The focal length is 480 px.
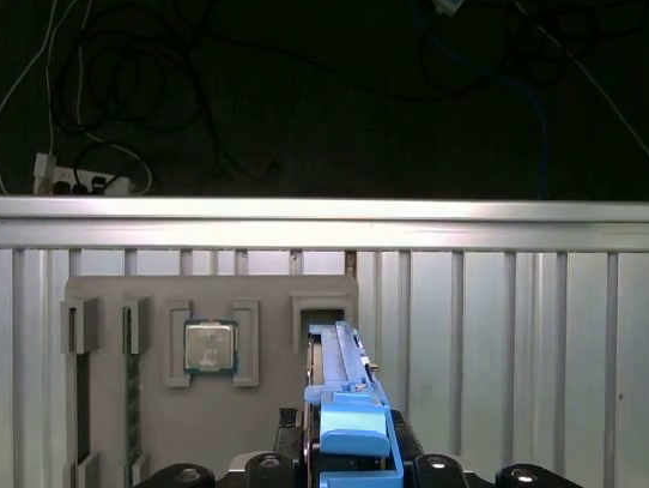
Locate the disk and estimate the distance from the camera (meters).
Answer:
(343, 363), 0.187 meters

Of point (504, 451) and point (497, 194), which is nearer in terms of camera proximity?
point (504, 451)

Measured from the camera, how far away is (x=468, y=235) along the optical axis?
1.156ft

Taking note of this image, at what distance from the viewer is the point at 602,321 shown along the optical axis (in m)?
0.358

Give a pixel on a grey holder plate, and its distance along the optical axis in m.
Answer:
(161, 309), 0.327 m

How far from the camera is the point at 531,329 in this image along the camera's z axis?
35.5 centimetres

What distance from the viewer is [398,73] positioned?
1176 mm

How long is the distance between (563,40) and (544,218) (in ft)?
3.518

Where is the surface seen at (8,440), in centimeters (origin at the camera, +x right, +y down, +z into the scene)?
(-22.7, 14.2, 33.4)

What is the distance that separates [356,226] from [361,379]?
0.627ft

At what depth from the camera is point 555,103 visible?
1200 millimetres

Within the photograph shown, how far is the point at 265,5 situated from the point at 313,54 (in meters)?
0.167

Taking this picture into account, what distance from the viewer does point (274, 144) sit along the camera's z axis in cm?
116.3

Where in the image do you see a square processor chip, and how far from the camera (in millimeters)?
(210, 345), 321 millimeters

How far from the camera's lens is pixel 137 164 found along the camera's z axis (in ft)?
3.774

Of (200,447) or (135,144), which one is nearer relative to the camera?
(200,447)

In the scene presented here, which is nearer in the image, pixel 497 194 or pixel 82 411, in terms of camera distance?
pixel 82 411

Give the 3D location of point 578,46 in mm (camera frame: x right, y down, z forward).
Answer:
(645, -501, 1199)

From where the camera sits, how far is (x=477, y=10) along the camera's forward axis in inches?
46.52
